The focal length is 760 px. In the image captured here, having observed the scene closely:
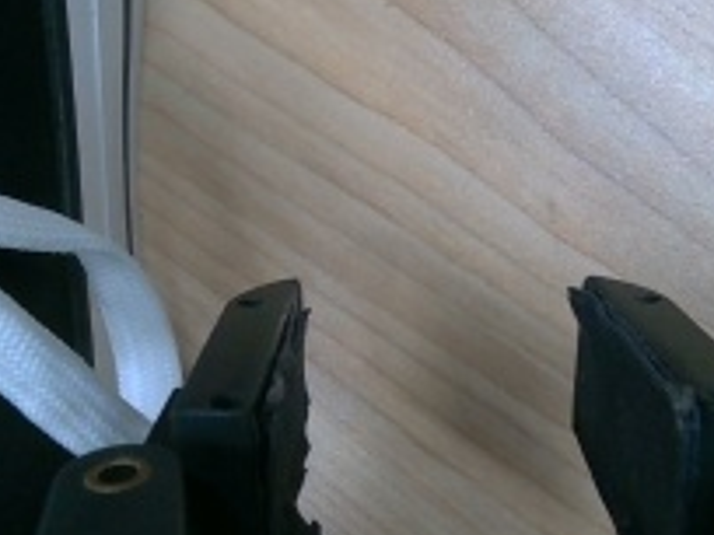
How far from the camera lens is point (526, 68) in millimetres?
135

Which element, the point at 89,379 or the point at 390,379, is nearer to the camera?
the point at 89,379

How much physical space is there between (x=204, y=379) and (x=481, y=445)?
0.07 metres

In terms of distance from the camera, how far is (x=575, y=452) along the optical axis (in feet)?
0.44

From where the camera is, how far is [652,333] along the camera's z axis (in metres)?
0.08

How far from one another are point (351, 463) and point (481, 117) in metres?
0.07

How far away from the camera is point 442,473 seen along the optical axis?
137 mm

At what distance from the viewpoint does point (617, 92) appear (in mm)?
133

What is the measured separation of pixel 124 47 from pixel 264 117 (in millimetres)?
27

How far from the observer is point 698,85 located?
132mm

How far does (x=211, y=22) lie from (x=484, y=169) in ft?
0.19

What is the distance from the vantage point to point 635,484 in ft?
0.27

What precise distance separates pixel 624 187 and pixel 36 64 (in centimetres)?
9.7

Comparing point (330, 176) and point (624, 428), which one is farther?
point (330, 176)

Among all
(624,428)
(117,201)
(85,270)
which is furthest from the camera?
(117,201)

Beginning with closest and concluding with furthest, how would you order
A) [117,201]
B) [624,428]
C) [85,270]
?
[624,428]
[85,270]
[117,201]

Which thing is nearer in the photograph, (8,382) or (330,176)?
(8,382)

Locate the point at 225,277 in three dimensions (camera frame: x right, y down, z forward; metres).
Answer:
(-0.024, 0.002, 0.142)

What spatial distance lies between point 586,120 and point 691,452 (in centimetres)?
7.9

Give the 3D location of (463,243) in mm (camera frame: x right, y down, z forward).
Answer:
(19, -4, 136)

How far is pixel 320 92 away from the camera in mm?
140

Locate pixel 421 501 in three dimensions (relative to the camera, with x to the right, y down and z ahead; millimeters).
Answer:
(12, 43, 137)

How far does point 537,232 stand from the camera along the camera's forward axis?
0.14m
